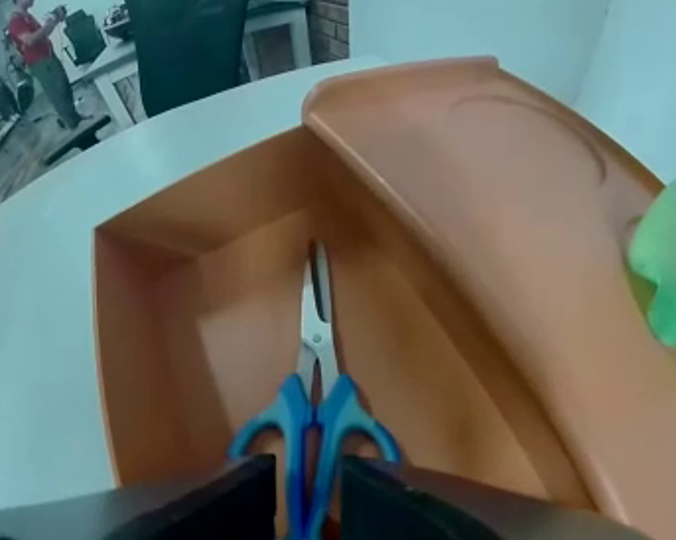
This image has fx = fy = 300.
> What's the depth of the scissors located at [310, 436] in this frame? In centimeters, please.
about 11.1cm
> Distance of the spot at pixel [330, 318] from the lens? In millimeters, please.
about 142mm
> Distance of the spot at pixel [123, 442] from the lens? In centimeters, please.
about 7.0cm
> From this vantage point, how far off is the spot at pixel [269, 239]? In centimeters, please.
about 17.4cm
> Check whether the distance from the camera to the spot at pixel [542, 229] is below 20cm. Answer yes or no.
yes
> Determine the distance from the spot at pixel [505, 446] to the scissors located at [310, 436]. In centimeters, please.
about 8.4cm
